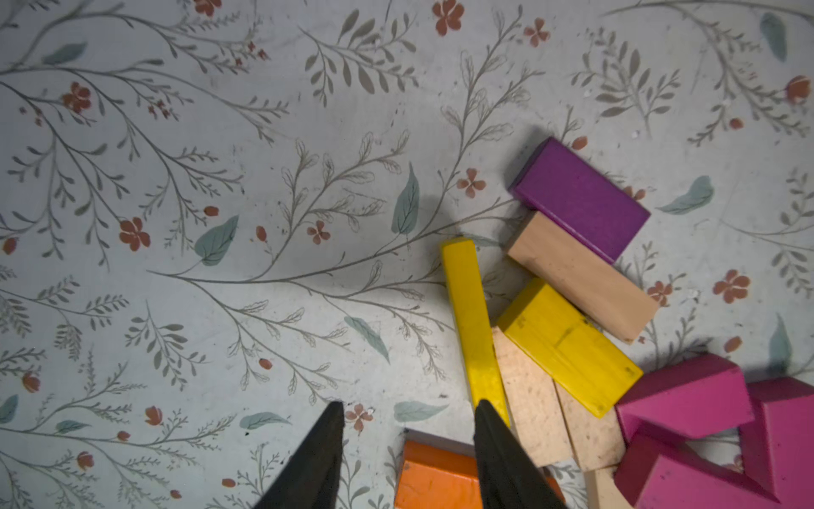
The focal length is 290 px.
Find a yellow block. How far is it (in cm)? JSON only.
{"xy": [541, 322], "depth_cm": 12.7}
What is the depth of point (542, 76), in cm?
14.4
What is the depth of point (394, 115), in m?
0.150
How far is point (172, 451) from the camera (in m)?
0.177
